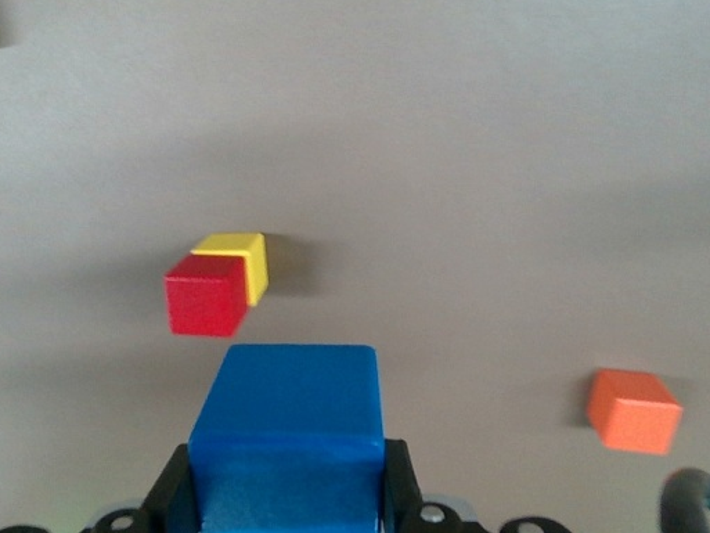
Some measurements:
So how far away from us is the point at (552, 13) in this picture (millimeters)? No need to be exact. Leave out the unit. 392
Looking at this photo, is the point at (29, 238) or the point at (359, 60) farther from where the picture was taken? point at (29, 238)
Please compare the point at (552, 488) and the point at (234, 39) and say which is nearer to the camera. point at (234, 39)
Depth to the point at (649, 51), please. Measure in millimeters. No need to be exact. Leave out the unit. 396
